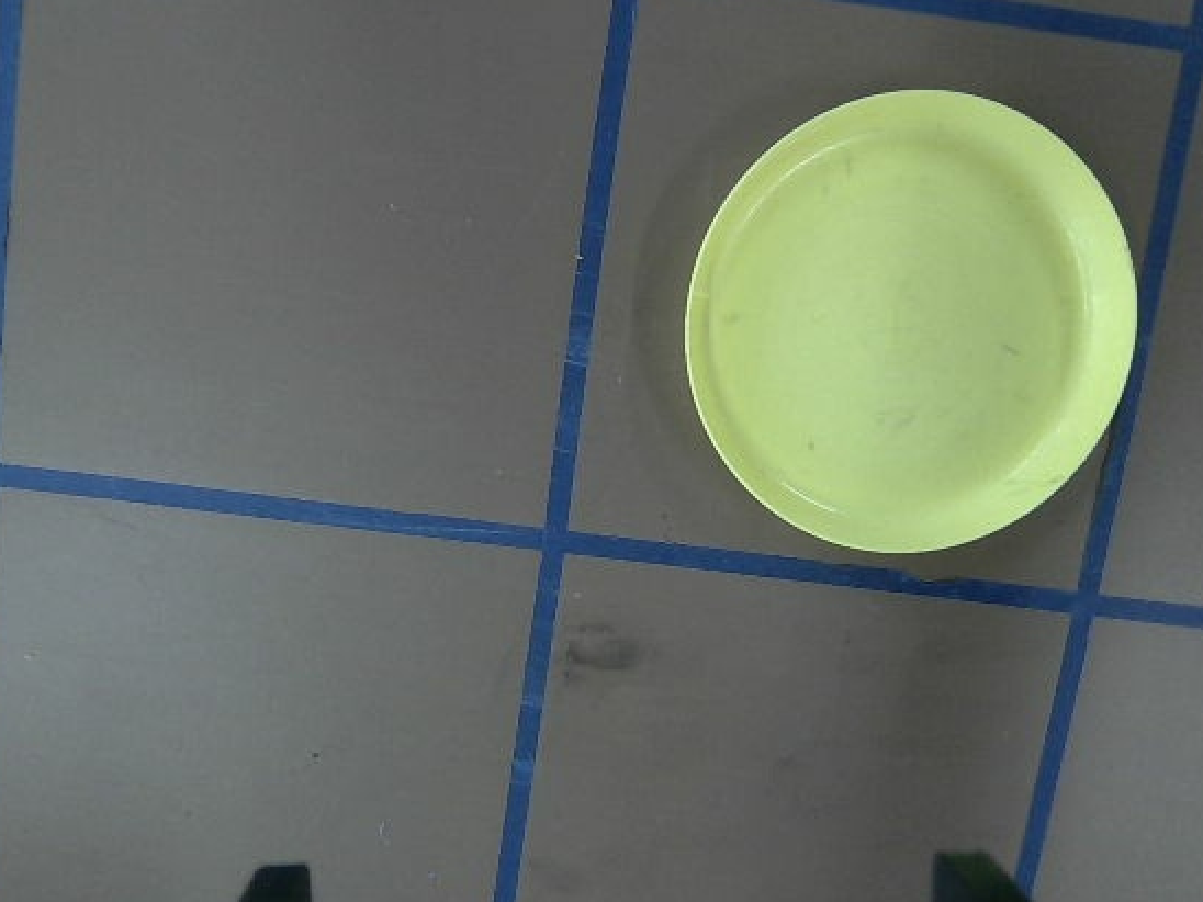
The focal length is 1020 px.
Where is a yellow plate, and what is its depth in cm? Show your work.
Location: (912, 314)
Endpoints: (909, 91), (909, 551)
Size in pixels = 551 - 91 = 460 px
Actual size ≈ 18.9 cm
Depth = focal length × actual size / size in pixels = 1020 × 18.9 / 460 = 41.9 cm
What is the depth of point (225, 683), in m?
0.45
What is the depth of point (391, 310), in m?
0.43
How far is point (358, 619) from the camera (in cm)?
44.9
